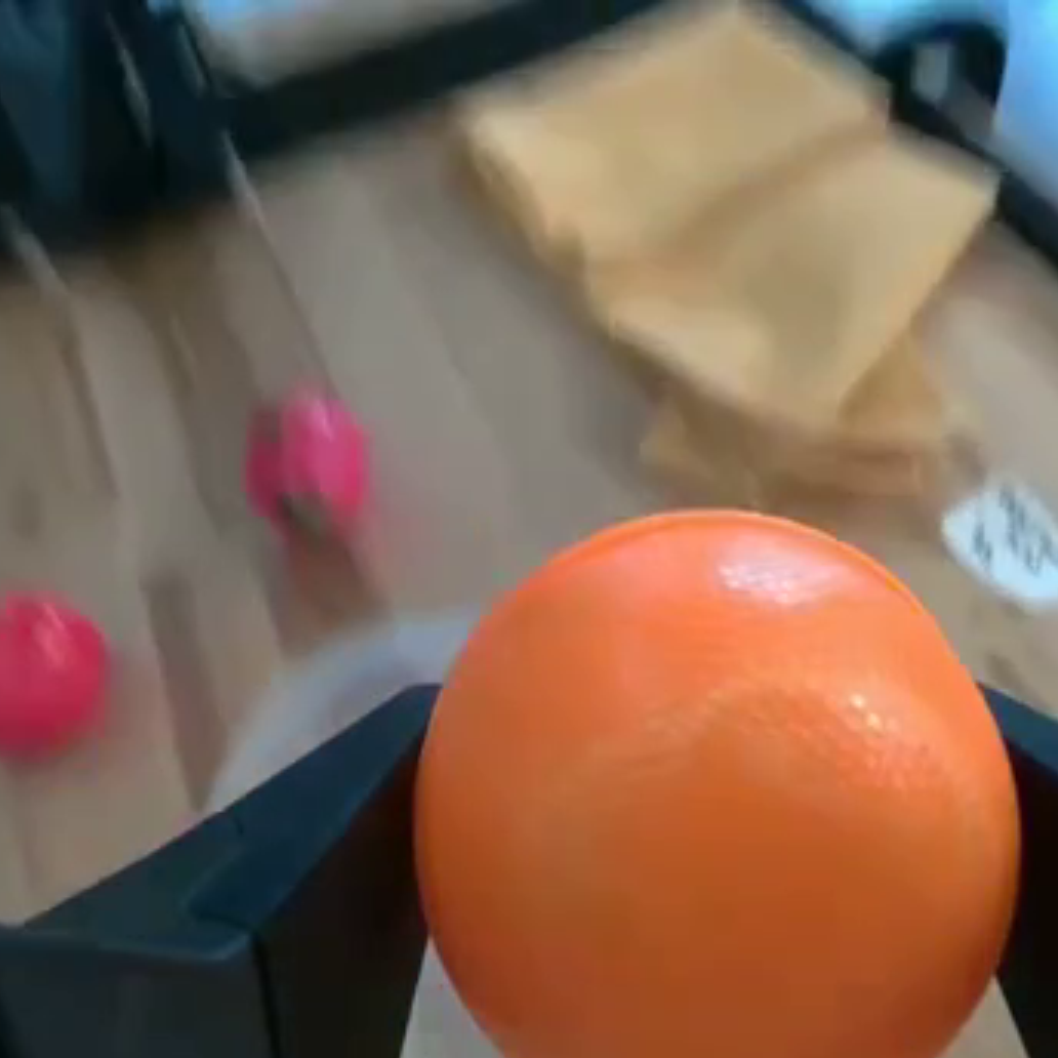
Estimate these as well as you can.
Nudging the orange fruit at (x=718, y=831) so it sits further from the image's vertical centre line means moving it which way, right or left?
Answer:
right
If the gripper always grabs whichever remaining object is closest to the camera, would it grab the orange fruit at (x=718, y=831) later than the small pink toy fruit at (x=306, y=475)?
Answer:
no
If we want the small pink toy fruit at (x=306, y=475) and the orange fruit at (x=718, y=831) less likely to touch, which way should the orange fruit at (x=718, y=831) be nudged sideways in the picture, right or left?
Answer:
right
Lowering the maximum range of a depth filter until one of the orange fruit at (x=718, y=831) or the small pink toy fruit at (x=306, y=475) is dropped, which goes first?
Answer:
the small pink toy fruit
